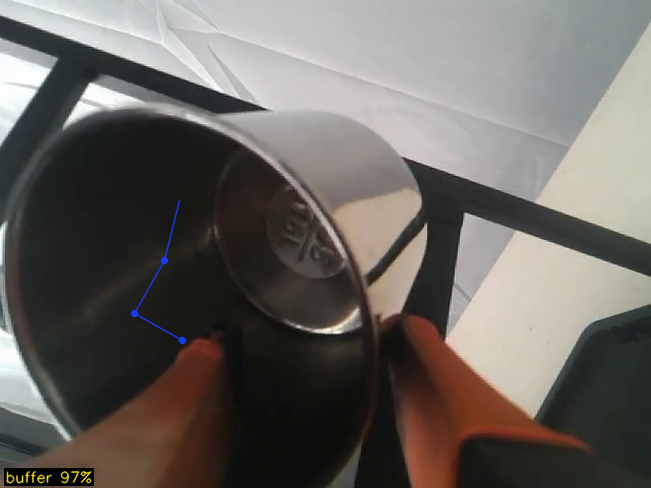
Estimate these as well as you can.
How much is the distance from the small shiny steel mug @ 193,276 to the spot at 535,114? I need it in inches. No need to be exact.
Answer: around 17 inches
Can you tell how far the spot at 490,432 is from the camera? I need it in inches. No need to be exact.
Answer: around 3 inches
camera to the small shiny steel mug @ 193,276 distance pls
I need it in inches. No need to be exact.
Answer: around 6 inches
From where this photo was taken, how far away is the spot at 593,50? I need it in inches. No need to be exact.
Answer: around 18 inches
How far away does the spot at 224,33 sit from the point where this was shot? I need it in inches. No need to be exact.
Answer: around 19 inches
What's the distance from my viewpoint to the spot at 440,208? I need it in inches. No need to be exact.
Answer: around 8 inches
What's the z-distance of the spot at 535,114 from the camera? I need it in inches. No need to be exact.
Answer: around 19 inches
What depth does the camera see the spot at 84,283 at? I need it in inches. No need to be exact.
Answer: around 5 inches
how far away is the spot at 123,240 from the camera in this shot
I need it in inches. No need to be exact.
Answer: around 6 inches
